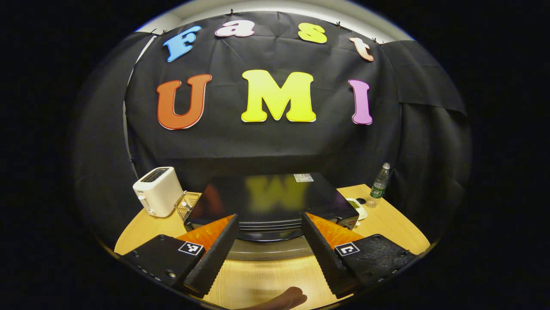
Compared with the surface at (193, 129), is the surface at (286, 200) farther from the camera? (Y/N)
N

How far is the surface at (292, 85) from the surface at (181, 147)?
~58 cm

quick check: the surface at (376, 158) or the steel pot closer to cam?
steel pot not visible

